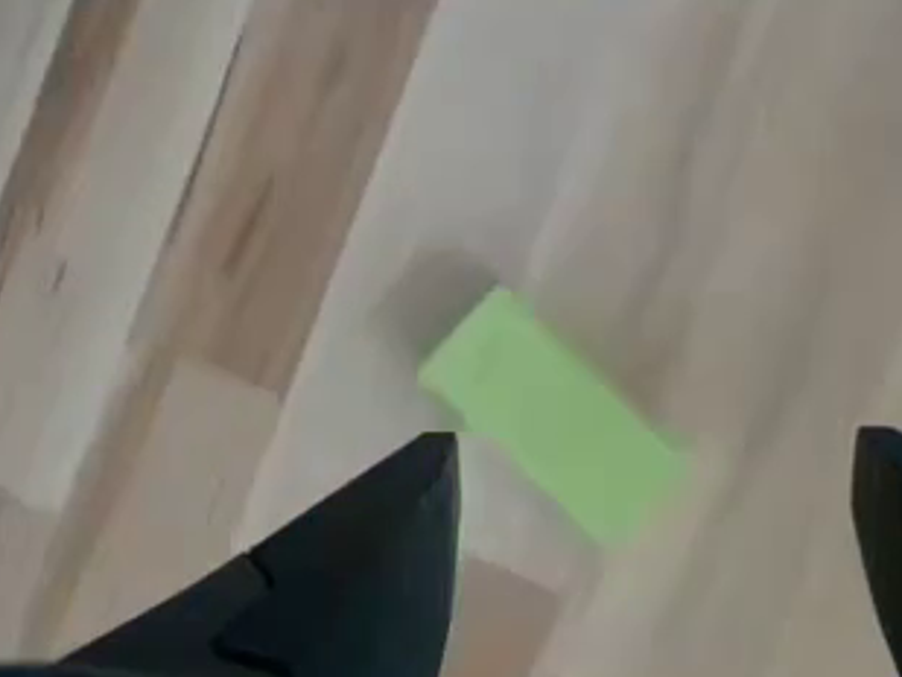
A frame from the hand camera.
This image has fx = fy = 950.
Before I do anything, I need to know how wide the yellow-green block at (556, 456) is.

1.1in

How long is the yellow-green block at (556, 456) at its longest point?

2.5in

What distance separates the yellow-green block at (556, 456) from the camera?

8.7in

